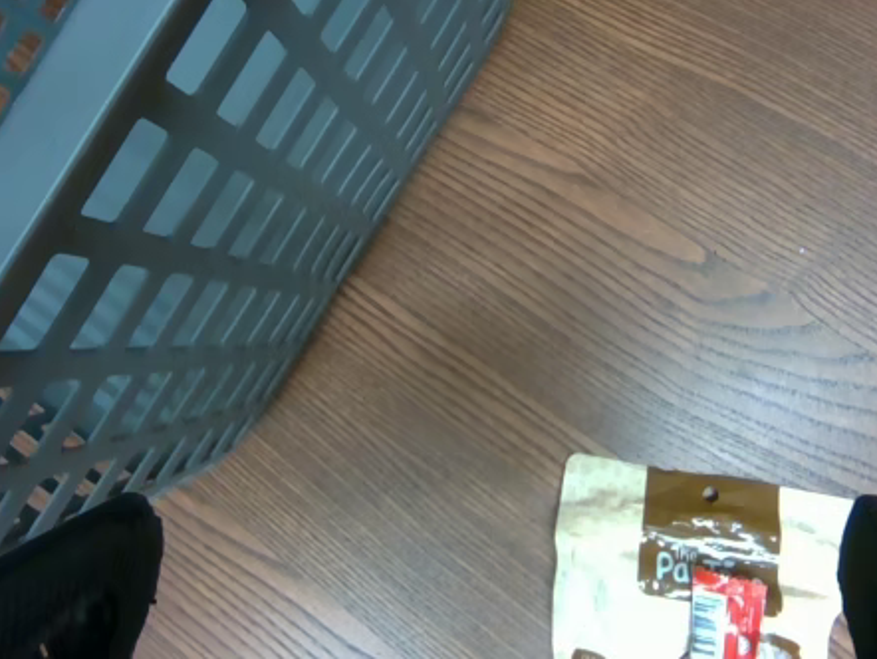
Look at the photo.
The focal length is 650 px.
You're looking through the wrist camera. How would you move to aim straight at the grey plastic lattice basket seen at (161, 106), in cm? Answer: 7.4 centimetres to the left and 4.9 centimetres up
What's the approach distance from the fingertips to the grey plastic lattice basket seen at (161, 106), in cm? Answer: About 7.8 centimetres
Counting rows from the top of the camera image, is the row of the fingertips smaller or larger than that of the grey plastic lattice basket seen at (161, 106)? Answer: Larger
